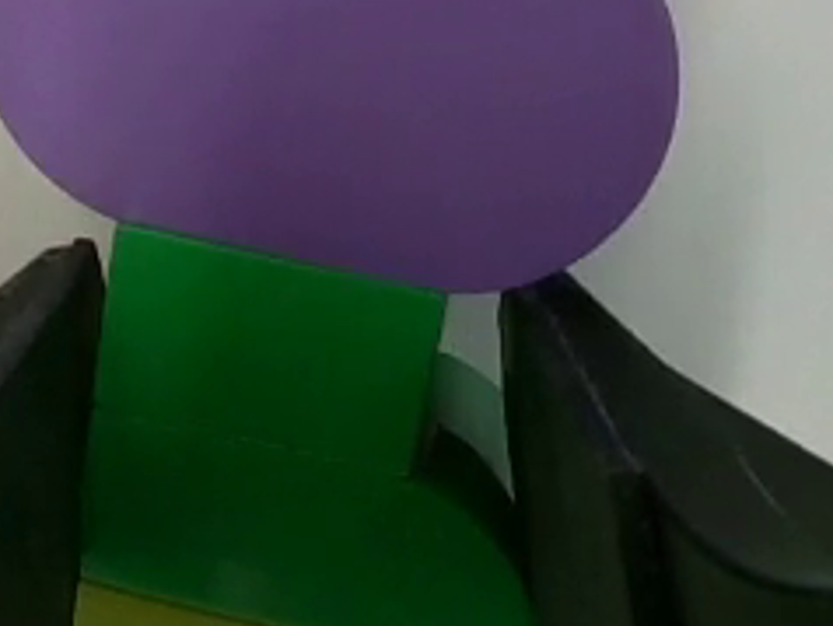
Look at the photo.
If the green lego at 232,344 were used as a stand-in for the size of the round purple lego at 288,40, would that underestimate or overestimate the size of the round purple lego at 288,40?
A. overestimate B. underestimate
B
To spot the round purple lego at 288,40 near the beginning of an edge-to-edge sweep of the photo, should the sweep begin at the left or right edge?
A. left B. right
A
Could the robot's hand less easily wrap fully around the green lego at 232,344 than around the round purple lego at 288,40?
A. no B. yes
A
